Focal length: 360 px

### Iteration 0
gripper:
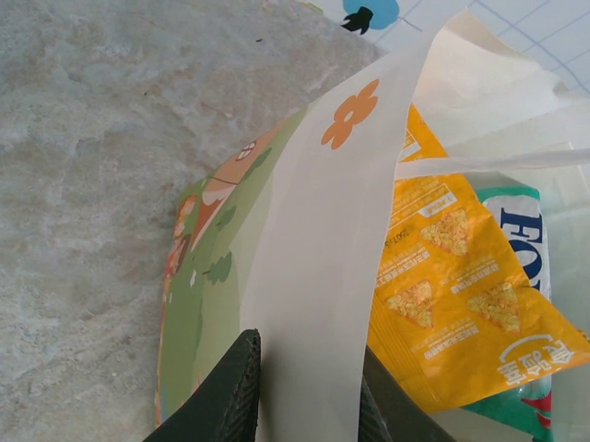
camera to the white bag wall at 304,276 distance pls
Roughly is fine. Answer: 3 inches.
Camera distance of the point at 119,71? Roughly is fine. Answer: 13 inches.
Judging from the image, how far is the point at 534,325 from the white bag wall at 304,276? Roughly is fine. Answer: 4 inches.
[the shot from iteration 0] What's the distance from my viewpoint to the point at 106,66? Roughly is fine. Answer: 13 inches.
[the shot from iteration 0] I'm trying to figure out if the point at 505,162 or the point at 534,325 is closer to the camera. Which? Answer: The point at 534,325.

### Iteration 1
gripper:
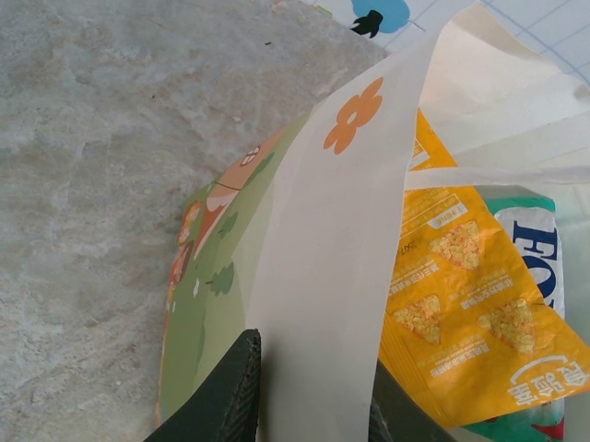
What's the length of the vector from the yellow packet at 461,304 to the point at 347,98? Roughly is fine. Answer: 4 inches.

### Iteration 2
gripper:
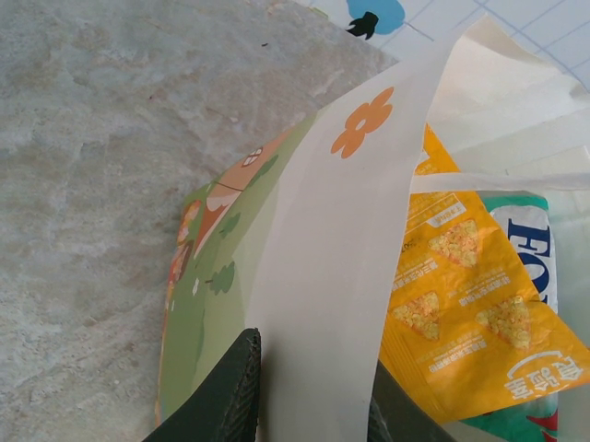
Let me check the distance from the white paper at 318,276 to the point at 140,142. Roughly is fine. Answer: 11 inches.
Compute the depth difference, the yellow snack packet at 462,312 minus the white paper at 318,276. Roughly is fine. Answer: 3 inches.
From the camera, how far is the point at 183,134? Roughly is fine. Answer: 14 inches.
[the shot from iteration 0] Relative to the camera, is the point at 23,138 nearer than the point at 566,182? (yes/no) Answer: No.

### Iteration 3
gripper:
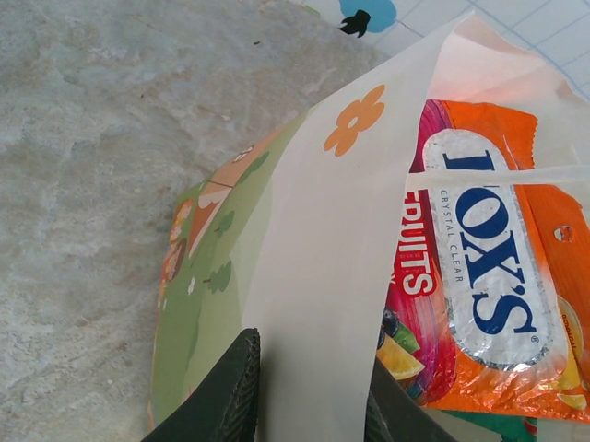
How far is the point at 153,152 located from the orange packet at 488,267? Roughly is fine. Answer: 11 inches.
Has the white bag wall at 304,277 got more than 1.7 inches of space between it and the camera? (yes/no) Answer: Yes.
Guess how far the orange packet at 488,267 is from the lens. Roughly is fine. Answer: 5 inches.
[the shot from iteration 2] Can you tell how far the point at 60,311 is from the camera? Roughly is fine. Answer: 10 inches.
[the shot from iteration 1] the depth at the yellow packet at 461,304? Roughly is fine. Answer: 6 inches.
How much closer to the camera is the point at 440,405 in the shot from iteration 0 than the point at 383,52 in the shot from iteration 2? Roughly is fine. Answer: 15 inches.
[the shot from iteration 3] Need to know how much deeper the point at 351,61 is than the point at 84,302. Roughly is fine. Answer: 9 inches.
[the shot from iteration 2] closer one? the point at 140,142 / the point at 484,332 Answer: The point at 484,332.
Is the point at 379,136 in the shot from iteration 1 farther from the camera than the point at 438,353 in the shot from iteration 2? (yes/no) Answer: No.
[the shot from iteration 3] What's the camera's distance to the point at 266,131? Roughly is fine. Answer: 16 inches.
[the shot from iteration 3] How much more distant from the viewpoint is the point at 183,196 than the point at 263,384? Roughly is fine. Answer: 9 inches.
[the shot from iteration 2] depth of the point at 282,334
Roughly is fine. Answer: 3 inches.
